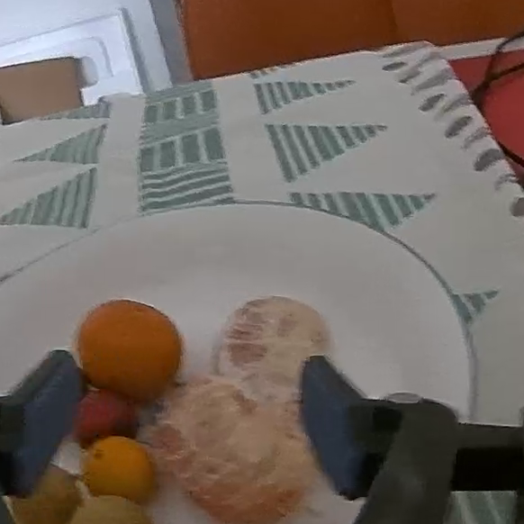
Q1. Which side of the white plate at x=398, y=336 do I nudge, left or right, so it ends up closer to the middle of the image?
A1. right

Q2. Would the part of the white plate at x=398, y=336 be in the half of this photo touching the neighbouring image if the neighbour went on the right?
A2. yes

